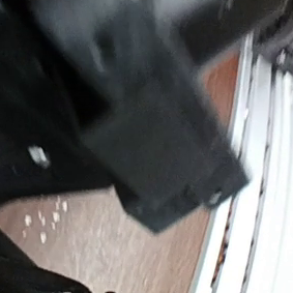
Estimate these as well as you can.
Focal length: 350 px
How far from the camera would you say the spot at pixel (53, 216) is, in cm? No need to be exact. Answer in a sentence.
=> From the lens, the spot at pixel (53, 216) is about 20 centimeters away.
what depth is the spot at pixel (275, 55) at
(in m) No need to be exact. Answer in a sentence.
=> In this image, the depth of the spot at pixel (275, 55) is roughly 0.38 meters.
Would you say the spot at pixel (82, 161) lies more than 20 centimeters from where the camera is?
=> Nope.
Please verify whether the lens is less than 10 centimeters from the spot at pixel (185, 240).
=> Nope.
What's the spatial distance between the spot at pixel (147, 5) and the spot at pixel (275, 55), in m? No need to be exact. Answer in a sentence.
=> The Euclidean distance from the spot at pixel (147, 5) to the spot at pixel (275, 55) measures 0.39 meters.
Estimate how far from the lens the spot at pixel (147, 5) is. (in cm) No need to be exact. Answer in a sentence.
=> Measured from the camera, the spot at pixel (147, 5) is 4 centimeters away.
